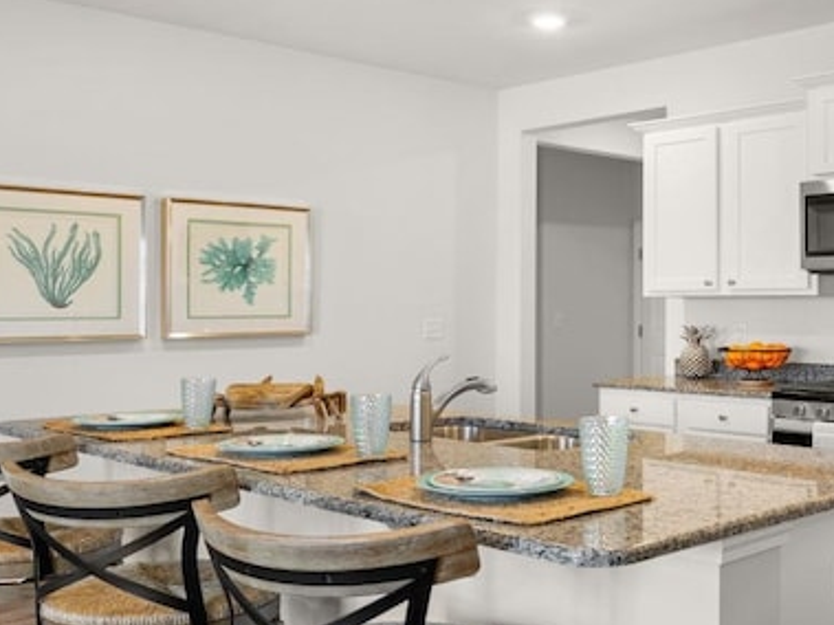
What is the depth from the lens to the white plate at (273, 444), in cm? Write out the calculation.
Edge pixels: (217, 448), (344, 441)
True size parallel to the image plane ≈ 30.4 cm
Size in pixels = √((344 − 217)² + (448 − 441)²) = 127 px
Focal length ≈ 1050 px
Distance from the camera = focal length × true size ÷ size in pixels = 1050 × 30.4 ÷ 127 = 251.3 cm
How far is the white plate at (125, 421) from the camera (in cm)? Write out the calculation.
Edge pixels: (71, 422), (180, 419)
True size parallel to the image plane ≈ 31.6 cm
Size in pixels = √((180 − 71)² + (422 − 419)²) = 109 px
Distance from the camera = focal length × true size ÷ size in pixels = 1050 × 31.6 ÷ 109 = 304.4 cm
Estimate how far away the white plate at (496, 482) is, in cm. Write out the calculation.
Edge pixels: (417, 482), (575, 482)
True size parallel to the image plane ≈ 29.8 cm
Size in pixels = 575 − 417 = 158 px
Distance from the camera = focal length × true size ÷ size in pixels = 1050 × 29.8 ÷ 158 = 198.0 cm
